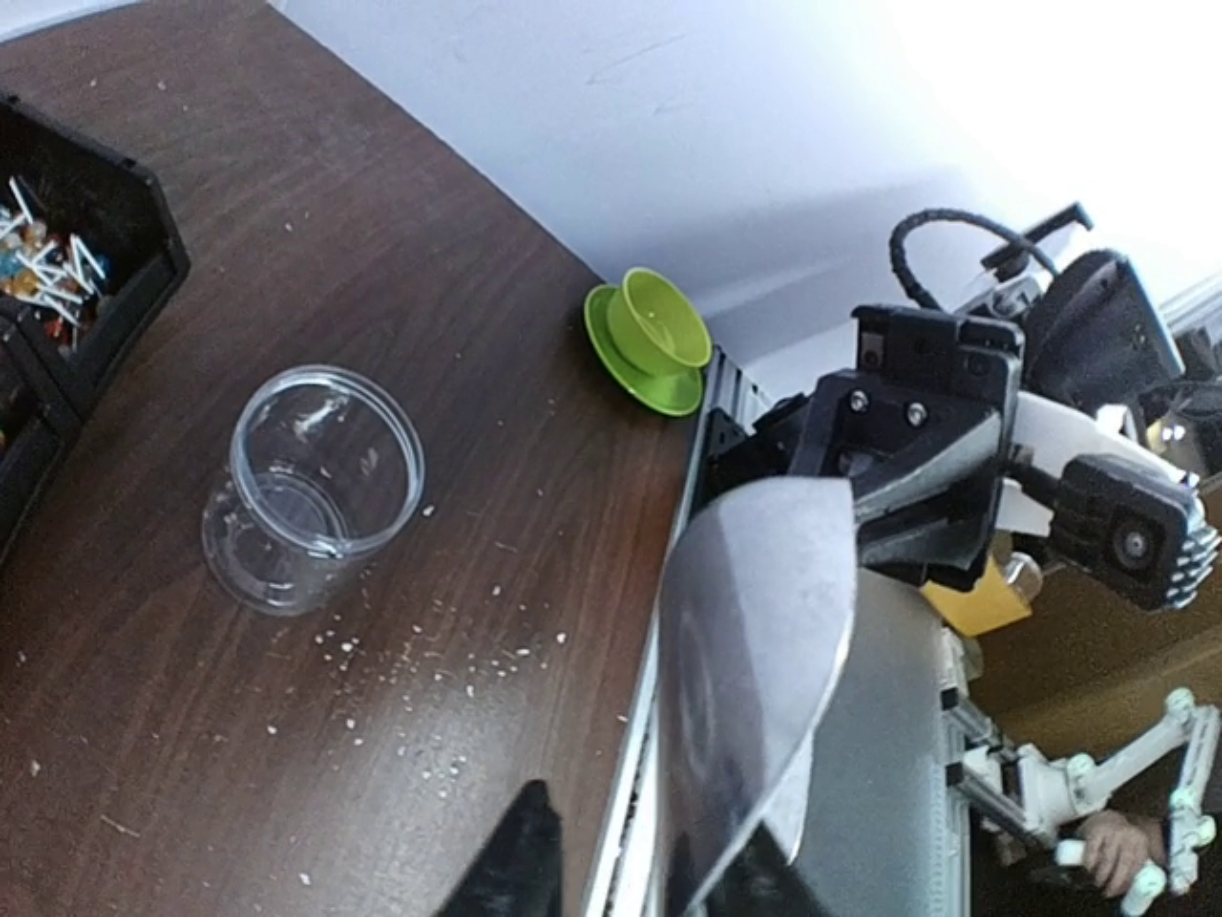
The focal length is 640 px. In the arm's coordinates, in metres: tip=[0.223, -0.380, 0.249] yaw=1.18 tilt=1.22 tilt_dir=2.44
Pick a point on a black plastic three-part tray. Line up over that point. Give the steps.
Black plastic three-part tray: at (96, 211)
Where the gripper would land: (634, 811)
Offset right in the picture ≈ -0.229 m
Offset up in the picture ≈ 0.249 m
Picture right, in the arm's axes = (cos(yaw), sin(yaw)) = (cos(1.18), sin(1.18)) = (0.381, 0.925)
Picture up, in the arm's axes = (-sin(yaw), cos(yaw)) = (-0.925, 0.381)
Move = offset right × picture right + offset up × picture up = -0.229 × (0.381, 0.925) + 0.249 × (-0.925, 0.381) = (-0.318, -0.117) m
Goal = tip + move = (0.223, -0.380) + (-0.318, -0.117) = (-0.095, -0.497) m
Distance to move = √((-0.318)² + (-0.117)²) = 0.339 m
Already lined up (within 0.02 m)? 0.339 ≥ 0.02, so no
